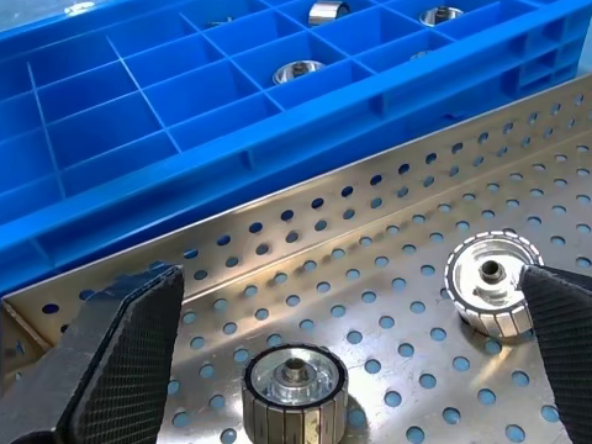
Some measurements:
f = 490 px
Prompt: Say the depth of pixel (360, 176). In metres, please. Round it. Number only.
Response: 0.21

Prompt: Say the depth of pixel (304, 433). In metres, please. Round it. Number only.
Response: 0.15

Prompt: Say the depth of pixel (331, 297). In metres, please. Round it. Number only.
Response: 0.21

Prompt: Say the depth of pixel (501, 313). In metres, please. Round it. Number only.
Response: 0.18

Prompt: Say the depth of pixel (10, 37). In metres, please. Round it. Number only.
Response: 0.32

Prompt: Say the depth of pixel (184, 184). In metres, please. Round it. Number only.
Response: 0.20

